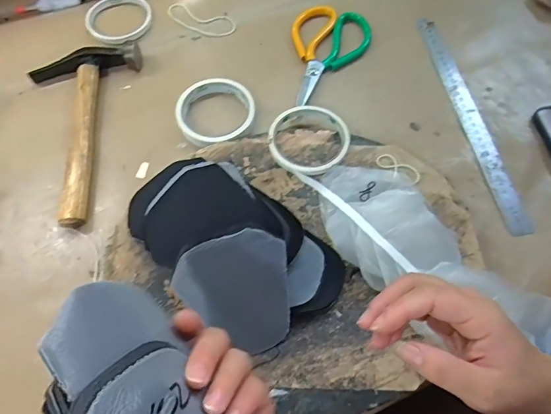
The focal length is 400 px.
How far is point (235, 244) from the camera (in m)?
0.328
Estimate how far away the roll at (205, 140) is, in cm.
47.1
